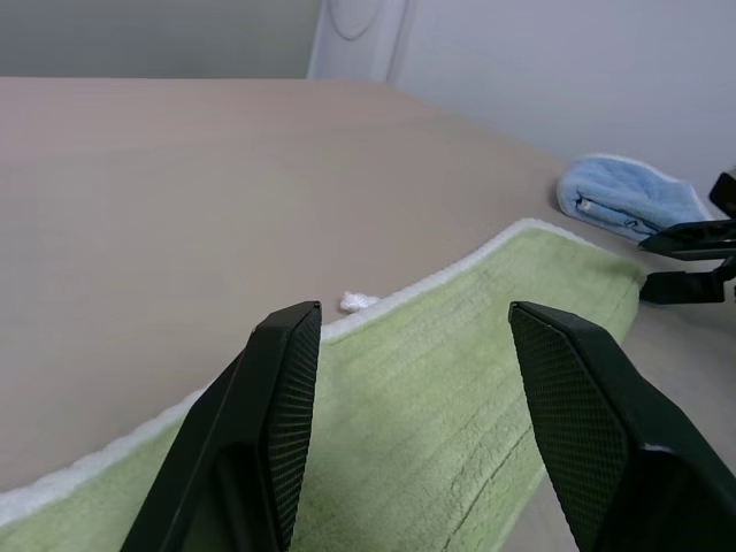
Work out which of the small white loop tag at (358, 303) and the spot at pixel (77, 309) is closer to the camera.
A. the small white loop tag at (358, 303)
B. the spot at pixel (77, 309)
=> B
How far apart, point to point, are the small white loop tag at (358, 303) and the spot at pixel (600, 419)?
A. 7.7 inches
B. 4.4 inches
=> A
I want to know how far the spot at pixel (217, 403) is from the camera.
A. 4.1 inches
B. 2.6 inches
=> B
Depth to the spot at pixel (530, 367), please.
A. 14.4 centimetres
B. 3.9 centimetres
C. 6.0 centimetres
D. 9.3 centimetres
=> D
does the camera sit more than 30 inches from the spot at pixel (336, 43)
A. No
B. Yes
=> B
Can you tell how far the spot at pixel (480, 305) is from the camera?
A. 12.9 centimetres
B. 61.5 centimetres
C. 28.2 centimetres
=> C
